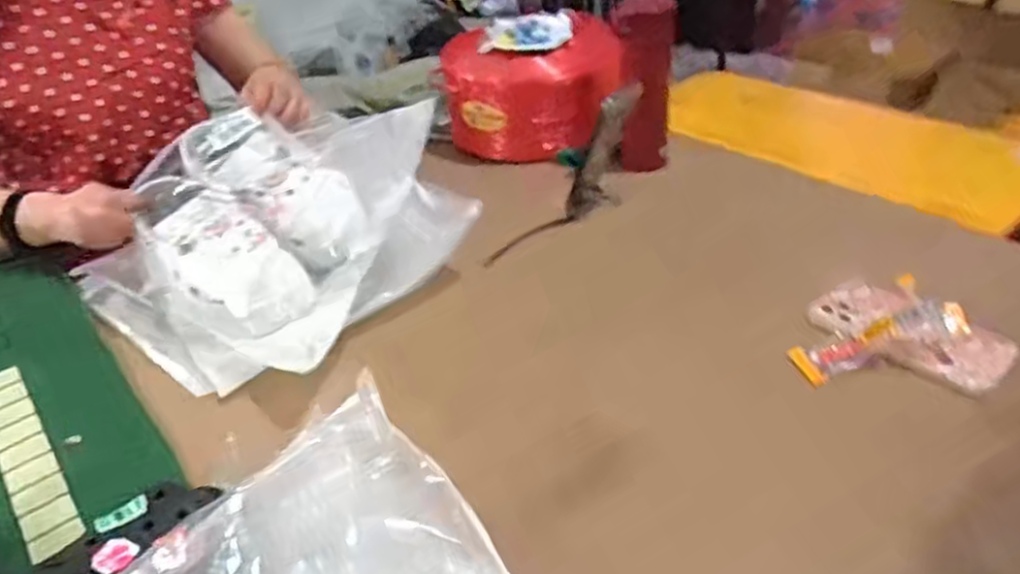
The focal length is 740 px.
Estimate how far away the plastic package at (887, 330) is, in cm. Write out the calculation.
Edges: (792, 365), (962, 307)
Physical size ≈ 16.1 cm
Apparent size = √((962 − 792)² + (365 − 307)²) = 180 px
Depth = focal length × physical size / apparent size = 740 × 16.1 / 180 = 66.2 cm
